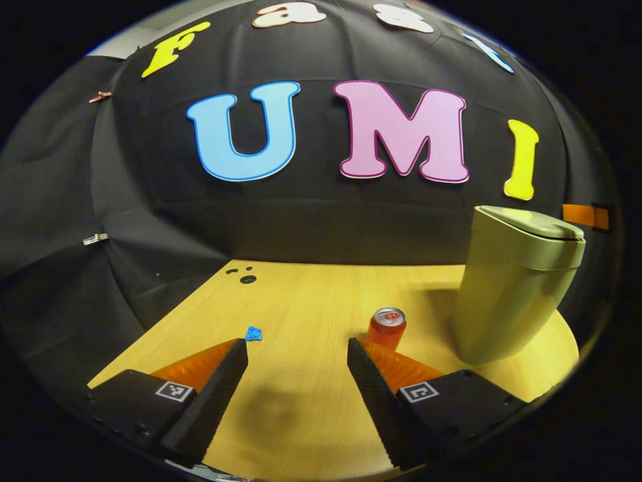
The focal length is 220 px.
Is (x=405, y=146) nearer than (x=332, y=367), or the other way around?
(x=332, y=367)

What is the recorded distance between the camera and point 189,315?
452 millimetres

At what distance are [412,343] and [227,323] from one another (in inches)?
16.68

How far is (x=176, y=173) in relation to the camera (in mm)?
553

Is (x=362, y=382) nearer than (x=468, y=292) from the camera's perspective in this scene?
Yes

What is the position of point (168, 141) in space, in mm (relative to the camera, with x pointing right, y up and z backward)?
(-489, 384, -501)

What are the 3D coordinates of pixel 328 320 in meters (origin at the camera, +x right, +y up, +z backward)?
(0.019, -0.208, -0.461)

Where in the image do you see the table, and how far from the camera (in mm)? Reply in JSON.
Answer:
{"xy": [299, 402], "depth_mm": 252}

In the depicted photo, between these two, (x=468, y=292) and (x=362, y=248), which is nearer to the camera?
(x=468, y=292)

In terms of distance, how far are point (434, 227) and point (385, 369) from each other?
1.856 feet

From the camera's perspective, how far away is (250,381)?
286 millimetres

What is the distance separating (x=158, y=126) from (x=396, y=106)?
747mm

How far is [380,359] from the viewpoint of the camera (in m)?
0.113

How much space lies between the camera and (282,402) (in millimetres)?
249

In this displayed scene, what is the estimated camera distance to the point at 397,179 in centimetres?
51.5

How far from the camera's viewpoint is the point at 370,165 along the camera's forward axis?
50.5cm

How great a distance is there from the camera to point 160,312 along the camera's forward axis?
0.633 meters

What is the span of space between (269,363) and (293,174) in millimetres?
510
